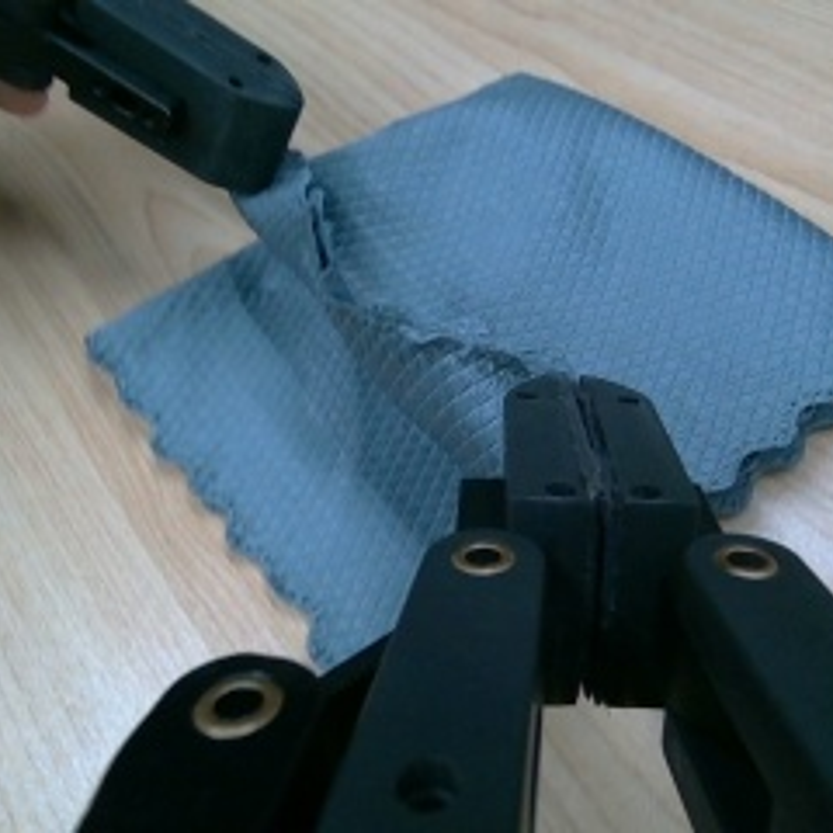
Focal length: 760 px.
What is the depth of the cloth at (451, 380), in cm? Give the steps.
True size ≈ 12.0 cm
Edges: (233, 544), (727, 173)
Size in pixels = √((727 - 233)² + (544 - 173)²) = 618 px
Depth = focal length · true size / size in pixels = 760 · 12.0 / 618 = 14.8 cm
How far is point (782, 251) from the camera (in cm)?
13.7
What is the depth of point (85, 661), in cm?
13.1
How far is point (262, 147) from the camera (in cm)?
14.4
